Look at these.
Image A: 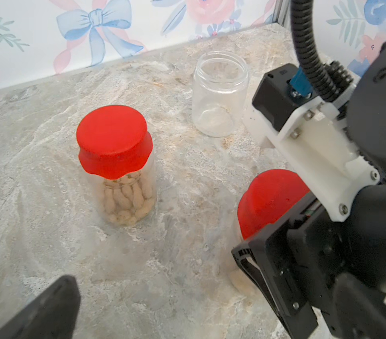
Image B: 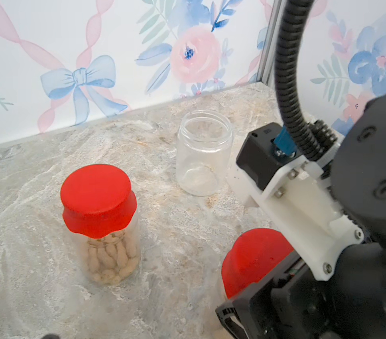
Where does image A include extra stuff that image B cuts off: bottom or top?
bottom

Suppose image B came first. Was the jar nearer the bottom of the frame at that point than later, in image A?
yes

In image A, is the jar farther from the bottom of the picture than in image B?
yes

